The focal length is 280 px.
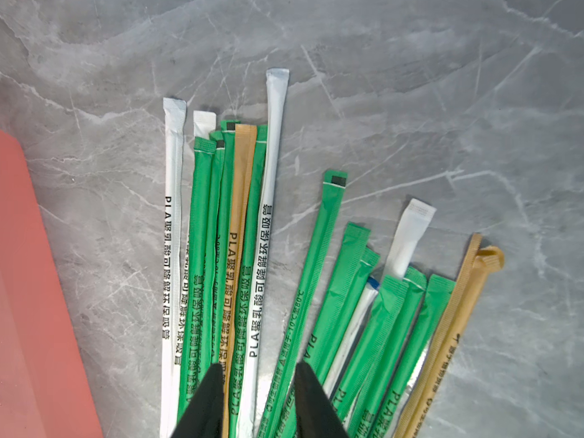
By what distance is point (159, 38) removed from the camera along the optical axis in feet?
0.62

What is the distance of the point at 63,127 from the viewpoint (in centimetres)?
19.4

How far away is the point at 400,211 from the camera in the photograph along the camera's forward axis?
0.17 metres

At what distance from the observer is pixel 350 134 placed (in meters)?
0.18

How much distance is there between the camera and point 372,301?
6.64 inches

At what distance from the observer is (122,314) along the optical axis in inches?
7.42

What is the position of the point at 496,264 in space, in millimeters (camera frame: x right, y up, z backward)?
(107, -23, -162)

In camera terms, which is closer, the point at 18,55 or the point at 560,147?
the point at 560,147

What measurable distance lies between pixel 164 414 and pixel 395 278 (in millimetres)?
175

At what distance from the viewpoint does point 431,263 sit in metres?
0.17

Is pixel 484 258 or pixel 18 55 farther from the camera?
pixel 18 55

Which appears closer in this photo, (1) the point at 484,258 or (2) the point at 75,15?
(1) the point at 484,258

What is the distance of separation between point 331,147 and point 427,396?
0.474 ft

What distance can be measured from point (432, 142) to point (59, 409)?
0.27 metres

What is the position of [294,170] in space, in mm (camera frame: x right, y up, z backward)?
(1, 29, -181)

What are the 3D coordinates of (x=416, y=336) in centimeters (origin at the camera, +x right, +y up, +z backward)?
(7.0, -6.3, -17.0)

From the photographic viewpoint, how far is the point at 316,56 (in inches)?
7.03

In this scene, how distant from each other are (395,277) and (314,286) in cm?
4.7

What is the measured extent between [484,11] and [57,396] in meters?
0.33

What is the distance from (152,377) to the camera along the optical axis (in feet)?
0.61

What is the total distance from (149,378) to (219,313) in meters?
0.07
